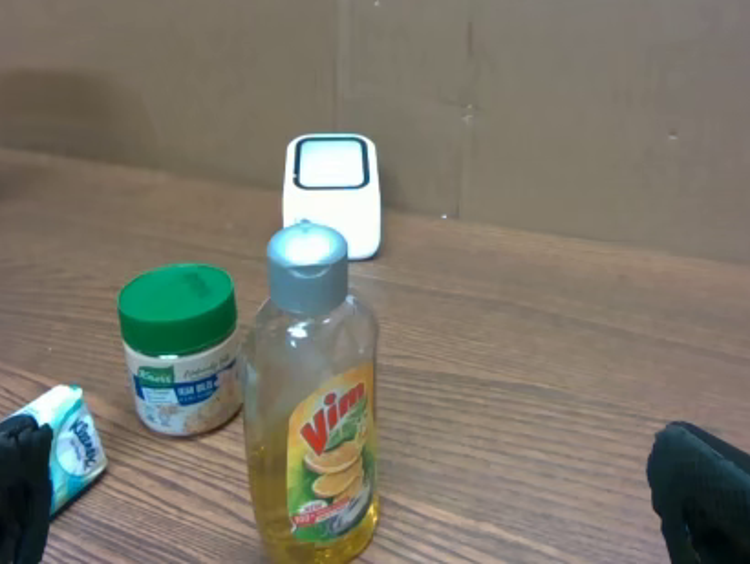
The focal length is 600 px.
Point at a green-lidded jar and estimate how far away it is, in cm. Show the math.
Pixel: (176, 304)
Edges: (172, 266), (193, 432)
Size in pixels = √((193 − 172)² + (432 − 266)²) = 167 px
Real size ≈ 9.8 cm
Depth = focal length × real size / size in pixels = 600 × 9.8 / 167 = 35.2 cm
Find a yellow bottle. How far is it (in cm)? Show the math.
Pixel: (310, 350)
Edges: (243, 393), (373, 392)
Size in pixels = √((373 − 243)² + (393 − 392)²) = 130 px
Real size ≈ 5.4 cm
Depth = focal length × real size / size in pixels = 600 × 5.4 / 130 = 24.9 cm
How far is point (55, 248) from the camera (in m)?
0.58
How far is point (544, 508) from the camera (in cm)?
30.8
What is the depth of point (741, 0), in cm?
47.9
